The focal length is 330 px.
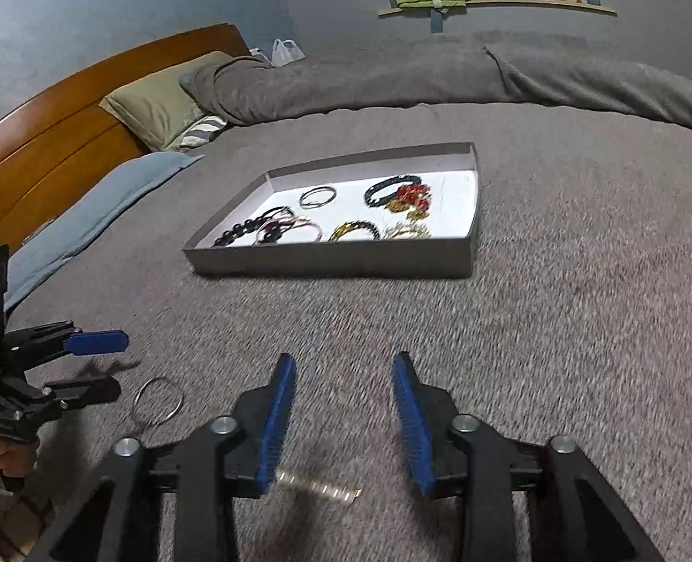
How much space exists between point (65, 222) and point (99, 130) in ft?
1.833

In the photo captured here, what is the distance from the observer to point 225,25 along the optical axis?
1.374 metres

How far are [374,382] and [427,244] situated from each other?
0.098 meters

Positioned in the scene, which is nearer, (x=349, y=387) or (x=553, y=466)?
(x=553, y=466)

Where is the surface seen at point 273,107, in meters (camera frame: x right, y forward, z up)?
(-0.225, 0.914, 0.544)

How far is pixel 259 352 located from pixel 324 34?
253.6cm

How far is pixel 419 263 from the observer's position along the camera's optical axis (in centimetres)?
22.8

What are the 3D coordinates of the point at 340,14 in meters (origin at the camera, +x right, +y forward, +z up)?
(-0.028, 1.788, 1.901)

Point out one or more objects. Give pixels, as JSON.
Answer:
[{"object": "small chain", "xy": [321, 486]}]

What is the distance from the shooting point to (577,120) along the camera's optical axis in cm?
41.6

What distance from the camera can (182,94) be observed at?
1033 millimetres

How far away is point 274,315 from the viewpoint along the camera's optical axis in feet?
0.816

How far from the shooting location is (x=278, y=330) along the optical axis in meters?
0.233

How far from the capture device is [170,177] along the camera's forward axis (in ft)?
2.604

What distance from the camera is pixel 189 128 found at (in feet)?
3.411

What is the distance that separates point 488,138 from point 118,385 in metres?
0.513

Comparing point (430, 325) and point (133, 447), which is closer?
point (133, 447)
